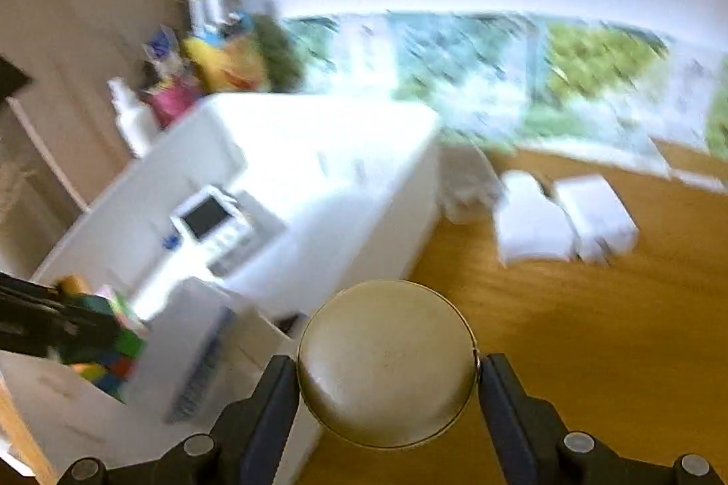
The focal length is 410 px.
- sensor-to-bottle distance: 14.8 inches
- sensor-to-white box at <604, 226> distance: 10.1 inches
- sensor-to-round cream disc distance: 4.3 inches
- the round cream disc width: 2.0 inches
